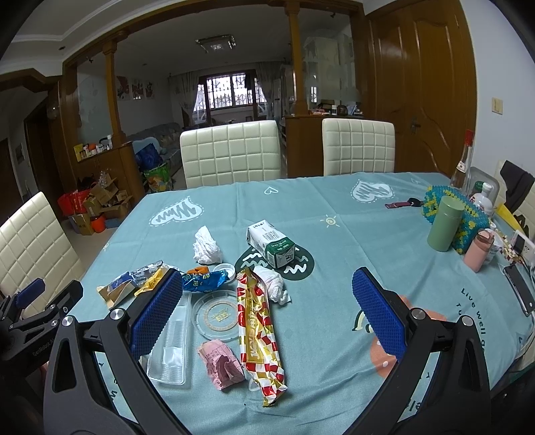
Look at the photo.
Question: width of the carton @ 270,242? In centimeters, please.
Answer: It measures about 5.5 cm.

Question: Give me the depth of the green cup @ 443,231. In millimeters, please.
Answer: The depth is 321 mm.

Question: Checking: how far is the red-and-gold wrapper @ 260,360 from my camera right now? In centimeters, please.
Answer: Roughly 21.0 cm.

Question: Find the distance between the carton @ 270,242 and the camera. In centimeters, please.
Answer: 36.5 cm from the camera.

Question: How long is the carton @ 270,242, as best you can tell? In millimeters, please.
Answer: Probably 104 mm.

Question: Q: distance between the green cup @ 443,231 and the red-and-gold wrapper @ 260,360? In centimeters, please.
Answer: Looks like 42.6 cm.

